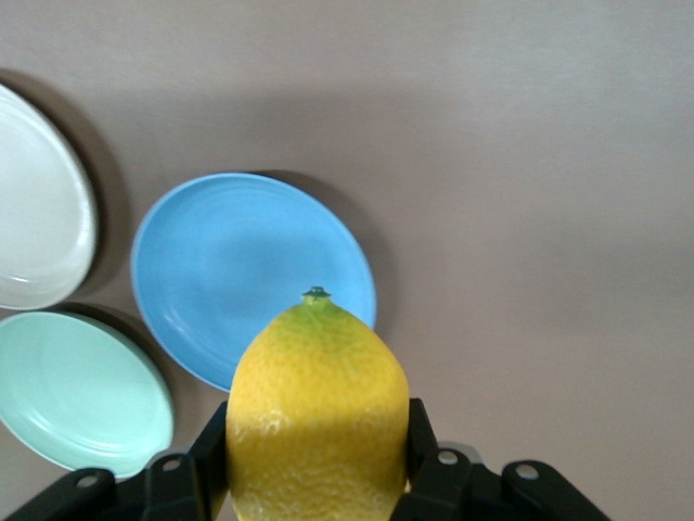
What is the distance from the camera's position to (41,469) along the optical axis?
492 millimetres

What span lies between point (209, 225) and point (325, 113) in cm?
12.4

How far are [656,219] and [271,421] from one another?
0.300 m

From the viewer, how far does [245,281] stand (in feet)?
1.135

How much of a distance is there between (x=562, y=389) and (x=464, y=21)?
0.953ft

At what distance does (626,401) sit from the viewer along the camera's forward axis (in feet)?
1.124

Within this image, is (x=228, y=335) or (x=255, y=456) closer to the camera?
(x=255, y=456)

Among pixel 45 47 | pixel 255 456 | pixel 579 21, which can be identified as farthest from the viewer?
pixel 45 47

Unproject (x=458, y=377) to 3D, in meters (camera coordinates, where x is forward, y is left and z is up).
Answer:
(0.359, -0.093, -0.098)

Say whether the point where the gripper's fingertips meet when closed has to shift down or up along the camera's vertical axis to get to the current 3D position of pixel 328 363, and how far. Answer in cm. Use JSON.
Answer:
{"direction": "up", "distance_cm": 3.2}

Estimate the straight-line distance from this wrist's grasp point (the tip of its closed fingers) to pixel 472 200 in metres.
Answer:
0.199

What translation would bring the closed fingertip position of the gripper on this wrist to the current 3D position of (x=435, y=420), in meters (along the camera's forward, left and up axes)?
(0.216, -0.089, -0.084)

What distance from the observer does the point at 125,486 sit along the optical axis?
109 mm

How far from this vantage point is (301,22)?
0.275 m

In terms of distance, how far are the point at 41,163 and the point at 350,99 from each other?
0.249m

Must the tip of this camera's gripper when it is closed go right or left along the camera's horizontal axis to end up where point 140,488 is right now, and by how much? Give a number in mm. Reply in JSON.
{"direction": "left", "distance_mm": 43}

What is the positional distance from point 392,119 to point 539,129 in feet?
0.322

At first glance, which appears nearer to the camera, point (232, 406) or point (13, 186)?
point (232, 406)

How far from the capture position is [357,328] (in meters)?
0.133

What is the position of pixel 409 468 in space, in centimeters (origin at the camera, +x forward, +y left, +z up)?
(12.9, -1.9, -6.4)

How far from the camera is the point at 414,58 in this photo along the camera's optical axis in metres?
0.273

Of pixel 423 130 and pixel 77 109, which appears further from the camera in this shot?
pixel 77 109

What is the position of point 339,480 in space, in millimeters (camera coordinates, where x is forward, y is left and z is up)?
(108, 3, -56)

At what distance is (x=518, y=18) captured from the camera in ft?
0.840

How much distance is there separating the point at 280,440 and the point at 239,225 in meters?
0.241

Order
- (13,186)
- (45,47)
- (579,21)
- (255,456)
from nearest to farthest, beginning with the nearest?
(255,456)
(579,21)
(45,47)
(13,186)

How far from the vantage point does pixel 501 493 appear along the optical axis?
104 millimetres
